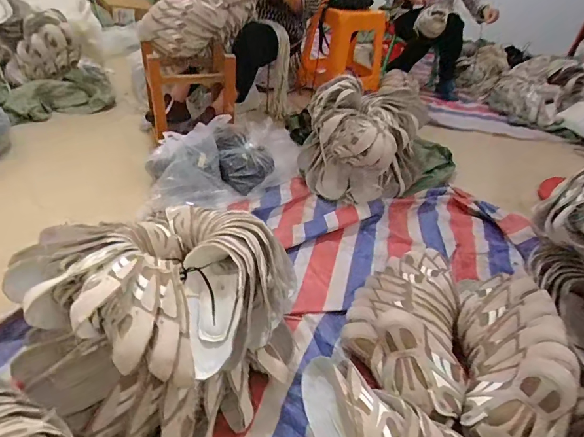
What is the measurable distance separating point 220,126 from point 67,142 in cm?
62.1

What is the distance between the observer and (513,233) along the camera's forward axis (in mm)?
1197

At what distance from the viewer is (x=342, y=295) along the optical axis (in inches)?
40.22

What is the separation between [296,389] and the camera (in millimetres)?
808

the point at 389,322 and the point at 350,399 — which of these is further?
the point at 389,322

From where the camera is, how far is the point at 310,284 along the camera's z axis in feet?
3.442

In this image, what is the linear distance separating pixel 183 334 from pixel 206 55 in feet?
4.043

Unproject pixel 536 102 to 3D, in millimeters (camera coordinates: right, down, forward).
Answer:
(1193, -567, 1819)

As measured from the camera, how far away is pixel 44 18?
1564mm

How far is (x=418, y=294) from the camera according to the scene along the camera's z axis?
89.1 cm

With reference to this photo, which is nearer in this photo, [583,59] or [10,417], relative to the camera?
[10,417]

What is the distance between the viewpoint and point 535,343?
0.745 metres

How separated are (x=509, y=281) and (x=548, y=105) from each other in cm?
140.1

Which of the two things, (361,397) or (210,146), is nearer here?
(361,397)

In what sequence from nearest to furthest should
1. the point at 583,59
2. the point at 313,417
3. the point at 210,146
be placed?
the point at 313,417, the point at 210,146, the point at 583,59

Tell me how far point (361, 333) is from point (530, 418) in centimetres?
33.5

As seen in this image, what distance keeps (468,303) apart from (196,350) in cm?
63.8

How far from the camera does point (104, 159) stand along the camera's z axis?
60.04 inches

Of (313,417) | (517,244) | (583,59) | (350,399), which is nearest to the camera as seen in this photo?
(350,399)

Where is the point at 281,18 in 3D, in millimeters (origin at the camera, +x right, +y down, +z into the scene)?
(-41, -815, 1520)

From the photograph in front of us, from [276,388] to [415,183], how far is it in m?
0.871

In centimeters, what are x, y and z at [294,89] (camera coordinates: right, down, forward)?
(1.5, -67.2, 194.9)

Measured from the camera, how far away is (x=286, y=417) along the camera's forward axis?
0.768m
